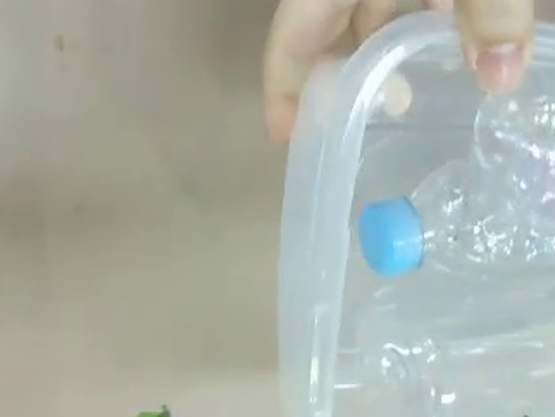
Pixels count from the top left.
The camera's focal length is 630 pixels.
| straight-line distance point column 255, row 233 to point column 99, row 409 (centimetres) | 15.0 |
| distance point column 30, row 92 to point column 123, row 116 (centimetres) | 5.4 |
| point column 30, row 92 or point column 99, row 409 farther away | point column 99, row 409 |
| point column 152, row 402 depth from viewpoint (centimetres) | 38.1 |
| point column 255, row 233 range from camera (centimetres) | 37.8 |
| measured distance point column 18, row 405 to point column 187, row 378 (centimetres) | 11.0 |
